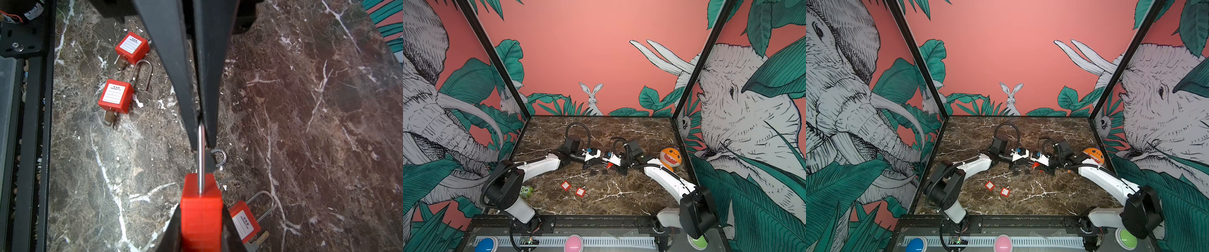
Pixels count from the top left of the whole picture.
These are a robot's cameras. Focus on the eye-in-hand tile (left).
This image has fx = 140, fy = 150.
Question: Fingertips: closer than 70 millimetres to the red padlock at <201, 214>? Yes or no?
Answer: Yes.

